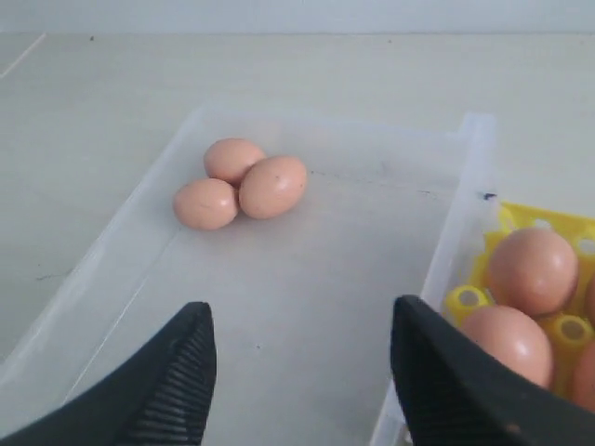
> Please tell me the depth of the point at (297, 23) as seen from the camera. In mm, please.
roughly 521 millimetres
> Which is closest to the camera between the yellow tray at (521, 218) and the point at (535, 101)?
the yellow tray at (521, 218)
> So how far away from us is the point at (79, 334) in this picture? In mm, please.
roughly 347 millimetres
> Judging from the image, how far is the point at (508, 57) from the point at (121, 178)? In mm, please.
roughly 385 millimetres
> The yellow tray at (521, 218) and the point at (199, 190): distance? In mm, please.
roughly 226 millimetres
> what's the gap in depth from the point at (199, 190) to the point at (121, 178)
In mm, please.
roughly 111 millimetres
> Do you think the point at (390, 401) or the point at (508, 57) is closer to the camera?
the point at (390, 401)
